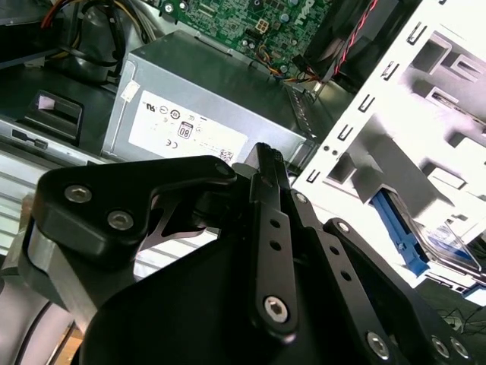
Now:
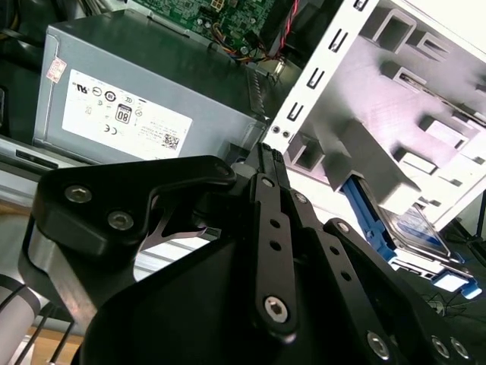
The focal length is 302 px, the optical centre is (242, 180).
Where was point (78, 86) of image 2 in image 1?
[147, 105]
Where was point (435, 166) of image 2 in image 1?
[464, 181]
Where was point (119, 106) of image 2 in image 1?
[182, 123]
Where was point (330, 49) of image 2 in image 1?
[382, 77]
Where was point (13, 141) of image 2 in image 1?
[83, 151]
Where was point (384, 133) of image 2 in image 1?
[414, 148]
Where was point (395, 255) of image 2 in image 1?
[428, 267]
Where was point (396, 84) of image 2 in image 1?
[428, 102]
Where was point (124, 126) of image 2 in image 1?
[185, 141]
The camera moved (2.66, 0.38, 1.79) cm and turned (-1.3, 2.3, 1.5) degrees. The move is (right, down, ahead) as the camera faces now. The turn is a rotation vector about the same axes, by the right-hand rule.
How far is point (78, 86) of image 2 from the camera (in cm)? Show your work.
In image 1: (147, 105)
Lens distortion: small
Corrected for the turn = (147, 105) rotated by (1.3, -2.3, -1.5) degrees = (131, 99)
Shift in x = 131 - 78 = 53 px
Pixels from centre = 131 - 242 = -111 px
Depth = (focal length * move right - pixels from centre * move ahead) / shift = (302 * 2.66 - (-111) * 1.79) / 53 = (803.32 - (-198.69)) / 53 = 1002.01 / 53 = 18.9 cm
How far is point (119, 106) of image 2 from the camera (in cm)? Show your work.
In image 1: (182, 123)
Lens distortion: small
Corrected for the turn = (182, 123) rotated by (1.3, -2.3, -1.5) degrees = (167, 117)
Shift in x = 167 - 119 = 48 px
Pixels from centre = 167 - 242 = -75 px
Depth = (focal length * move right - pixels from centre * move ahead) / shift = (302 * 2.66 - (-75) * 1.79) / 48 = (803.32 - (-134.25)) / 48 = 937.57 / 48 = 19.5 cm
